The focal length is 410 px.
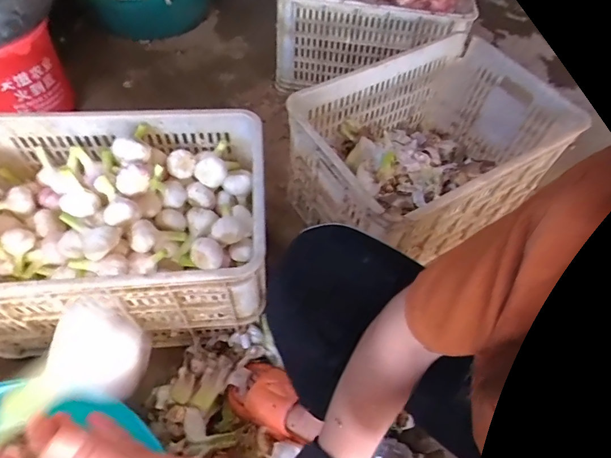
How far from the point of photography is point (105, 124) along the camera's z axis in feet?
2.462

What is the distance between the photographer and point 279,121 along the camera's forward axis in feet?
3.766

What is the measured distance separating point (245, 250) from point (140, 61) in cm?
80.2

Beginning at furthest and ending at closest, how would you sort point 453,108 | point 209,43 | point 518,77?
1. point 209,43
2. point 453,108
3. point 518,77

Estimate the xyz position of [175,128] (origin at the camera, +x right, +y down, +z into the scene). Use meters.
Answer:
(-0.249, -0.193, 0.776)

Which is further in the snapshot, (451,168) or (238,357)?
(451,168)

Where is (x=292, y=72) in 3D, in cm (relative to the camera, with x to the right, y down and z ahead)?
(-3.8, -45.1, 117.1)

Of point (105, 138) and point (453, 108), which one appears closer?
point (105, 138)

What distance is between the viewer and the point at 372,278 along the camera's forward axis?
0.438 metres

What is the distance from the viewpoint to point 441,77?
3.194 ft

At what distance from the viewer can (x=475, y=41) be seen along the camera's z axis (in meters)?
0.885

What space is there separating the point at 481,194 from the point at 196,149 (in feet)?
1.863

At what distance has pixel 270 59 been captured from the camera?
59.12 inches

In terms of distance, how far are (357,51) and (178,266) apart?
2.378 feet

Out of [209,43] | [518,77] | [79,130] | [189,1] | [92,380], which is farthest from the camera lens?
[209,43]

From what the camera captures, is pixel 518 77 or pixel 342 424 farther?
pixel 518 77

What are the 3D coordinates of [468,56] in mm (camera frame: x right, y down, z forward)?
(374, -395, 931)

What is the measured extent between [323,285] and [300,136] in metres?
0.424

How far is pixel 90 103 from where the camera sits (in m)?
1.220

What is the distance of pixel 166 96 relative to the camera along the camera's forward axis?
4.180 feet

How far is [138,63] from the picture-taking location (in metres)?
1.209

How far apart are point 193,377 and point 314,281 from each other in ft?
1.303

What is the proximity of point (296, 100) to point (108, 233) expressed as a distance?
41.8 cm
